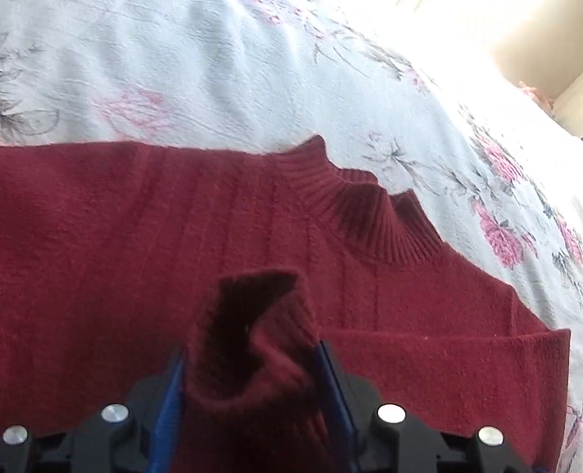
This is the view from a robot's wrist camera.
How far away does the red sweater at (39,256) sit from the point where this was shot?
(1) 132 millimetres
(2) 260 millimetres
(1)
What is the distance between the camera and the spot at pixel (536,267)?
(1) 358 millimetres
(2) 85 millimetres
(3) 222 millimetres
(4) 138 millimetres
(1)
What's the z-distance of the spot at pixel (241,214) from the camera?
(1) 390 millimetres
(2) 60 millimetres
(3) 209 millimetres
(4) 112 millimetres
(3)
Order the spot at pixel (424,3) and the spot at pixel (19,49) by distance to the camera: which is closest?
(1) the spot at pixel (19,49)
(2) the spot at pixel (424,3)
(1)
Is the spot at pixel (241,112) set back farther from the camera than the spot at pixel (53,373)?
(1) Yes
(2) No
(1)
